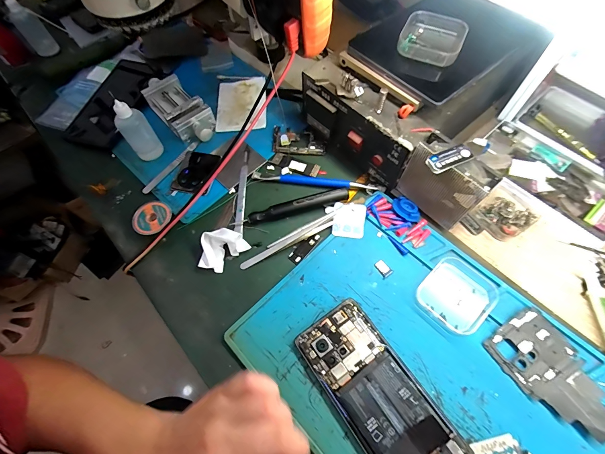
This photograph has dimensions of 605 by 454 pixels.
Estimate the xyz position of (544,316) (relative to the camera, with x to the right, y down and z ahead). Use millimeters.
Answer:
(236, 87, 284)

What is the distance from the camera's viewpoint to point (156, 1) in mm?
285

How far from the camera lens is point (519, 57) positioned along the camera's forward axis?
33.1 cm

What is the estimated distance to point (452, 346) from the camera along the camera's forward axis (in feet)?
0.934

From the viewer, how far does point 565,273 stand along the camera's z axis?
31.8 cm

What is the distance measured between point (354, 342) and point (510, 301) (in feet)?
0.543

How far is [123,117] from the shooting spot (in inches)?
13.39

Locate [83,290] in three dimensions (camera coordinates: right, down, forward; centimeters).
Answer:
(-79.7, 23.2, 106.3)

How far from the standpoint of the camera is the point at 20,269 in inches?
38.87

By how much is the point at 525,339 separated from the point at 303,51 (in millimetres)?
345

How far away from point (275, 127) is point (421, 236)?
0.242 m

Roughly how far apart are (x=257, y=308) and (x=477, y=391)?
0.221m

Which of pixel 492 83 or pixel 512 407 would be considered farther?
pixel 492 83

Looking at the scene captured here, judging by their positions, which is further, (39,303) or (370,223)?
(39,303)

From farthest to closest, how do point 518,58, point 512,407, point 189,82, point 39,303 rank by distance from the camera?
point 39,303 > point 189,82 > point 518,58 > point 512,407

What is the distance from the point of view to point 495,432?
0.253m

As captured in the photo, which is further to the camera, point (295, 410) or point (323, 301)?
point (323, 301)

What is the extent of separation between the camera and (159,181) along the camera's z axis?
1.243 feet

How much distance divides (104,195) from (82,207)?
0.838m

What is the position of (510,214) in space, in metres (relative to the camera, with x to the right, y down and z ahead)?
(0.235, -0.014, 0.329)

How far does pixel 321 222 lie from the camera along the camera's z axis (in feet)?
1.130

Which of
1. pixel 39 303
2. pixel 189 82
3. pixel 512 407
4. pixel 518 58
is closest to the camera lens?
pixel 512 407
